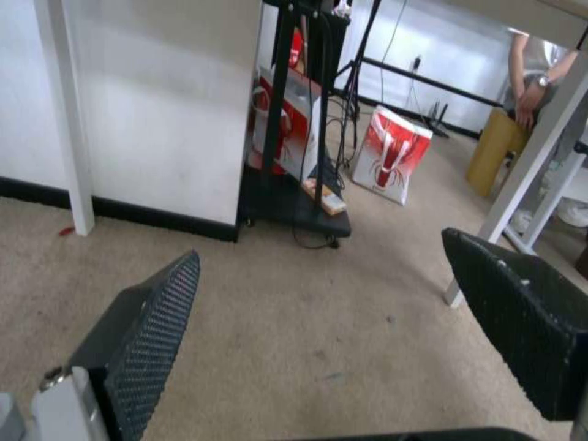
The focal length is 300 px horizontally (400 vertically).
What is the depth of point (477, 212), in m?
1.70
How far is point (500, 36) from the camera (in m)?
2.60
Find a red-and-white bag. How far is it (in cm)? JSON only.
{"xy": [395, 144], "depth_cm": 139.1}
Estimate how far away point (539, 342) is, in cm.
7.1
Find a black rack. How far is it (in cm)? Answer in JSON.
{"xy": [270, 196], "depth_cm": 107.2}
